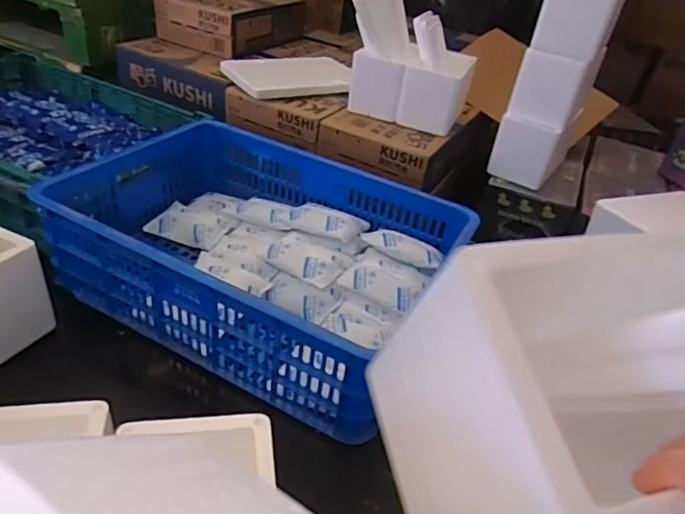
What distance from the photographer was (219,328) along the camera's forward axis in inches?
27.68

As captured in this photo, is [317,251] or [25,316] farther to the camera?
[317,251]

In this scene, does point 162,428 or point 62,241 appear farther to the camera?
point 62,241

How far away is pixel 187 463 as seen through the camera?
246 mm

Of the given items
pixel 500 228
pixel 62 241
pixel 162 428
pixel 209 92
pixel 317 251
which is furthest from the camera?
pixel 209 92

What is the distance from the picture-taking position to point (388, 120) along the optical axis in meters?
1.17

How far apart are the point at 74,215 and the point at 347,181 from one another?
0.46 m

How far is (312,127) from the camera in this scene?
114.2cm

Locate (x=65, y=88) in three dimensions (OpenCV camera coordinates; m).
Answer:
(-0.666, -0.404, 1.223)

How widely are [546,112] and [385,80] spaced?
34.6cm

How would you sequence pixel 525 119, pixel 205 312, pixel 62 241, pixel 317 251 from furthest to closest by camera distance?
pixel 525 119 → pixel 317 251 → pixel 62 241 → pixel 205 312

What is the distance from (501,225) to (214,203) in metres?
0.63

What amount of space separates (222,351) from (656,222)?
666mm

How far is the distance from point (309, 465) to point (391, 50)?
34.73 inches

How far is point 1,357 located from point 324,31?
1489 mm

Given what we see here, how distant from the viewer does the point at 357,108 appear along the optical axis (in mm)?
1178

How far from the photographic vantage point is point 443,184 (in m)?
1.34

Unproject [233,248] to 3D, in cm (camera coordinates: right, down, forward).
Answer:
(-19.6, -1.5, 91.6)

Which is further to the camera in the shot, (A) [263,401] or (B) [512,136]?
(B) [512,136]

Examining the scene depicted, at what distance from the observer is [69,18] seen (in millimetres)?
1336

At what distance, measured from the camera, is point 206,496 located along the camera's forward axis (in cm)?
22.5

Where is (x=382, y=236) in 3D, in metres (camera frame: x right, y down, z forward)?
(0.069, -0.035, 0.883)

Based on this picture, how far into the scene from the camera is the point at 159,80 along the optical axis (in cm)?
134.8
